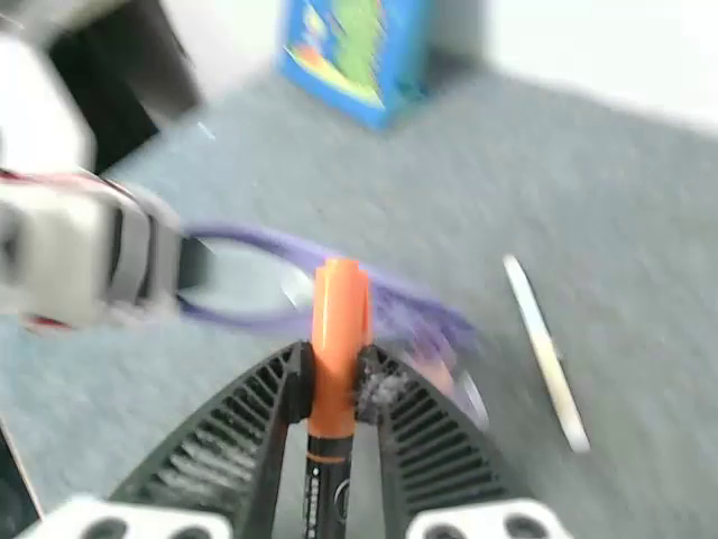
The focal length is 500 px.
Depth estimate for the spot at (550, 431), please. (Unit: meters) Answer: Roughly 0.329 m
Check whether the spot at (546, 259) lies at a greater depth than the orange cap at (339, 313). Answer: Yes
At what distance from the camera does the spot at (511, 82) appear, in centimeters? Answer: Roughly 56.3 cm
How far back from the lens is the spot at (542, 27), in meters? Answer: Roughly 0.493 m
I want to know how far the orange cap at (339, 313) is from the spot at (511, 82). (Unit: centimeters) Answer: Roughly 51.3 cm
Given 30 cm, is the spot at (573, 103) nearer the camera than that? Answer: No
